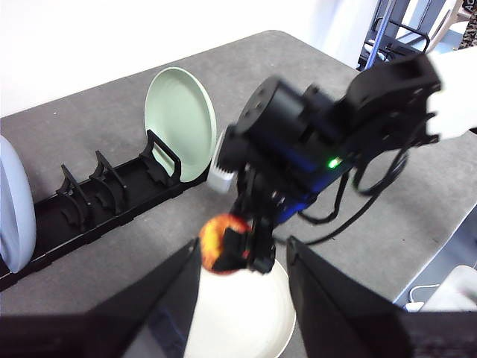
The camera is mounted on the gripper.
Am I, at my fingertips, closer than 88 centimeters to the plate at (x=246, y=321)? Answer in JSON.
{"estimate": true}
If I wanted my jaws lined up with the apple at (x=219, y=239), how far would I slide sideways, in cm? Answer in JSON. Positive means right.
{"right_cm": -2.6}
What advance is still needed to bring the fingertips level with the apple at (x=219, y=239), in cm? Answer in JSON.
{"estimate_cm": 19.4}
